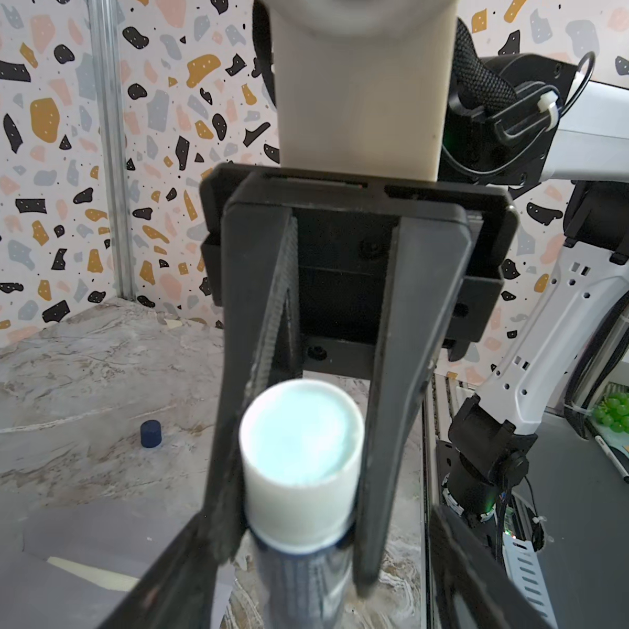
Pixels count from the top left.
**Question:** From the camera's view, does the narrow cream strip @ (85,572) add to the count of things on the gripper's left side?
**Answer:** Yes.

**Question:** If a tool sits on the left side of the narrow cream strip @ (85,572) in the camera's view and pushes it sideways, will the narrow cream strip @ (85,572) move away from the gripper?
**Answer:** No.

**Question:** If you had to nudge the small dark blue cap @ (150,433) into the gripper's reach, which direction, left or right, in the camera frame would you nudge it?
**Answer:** Right.

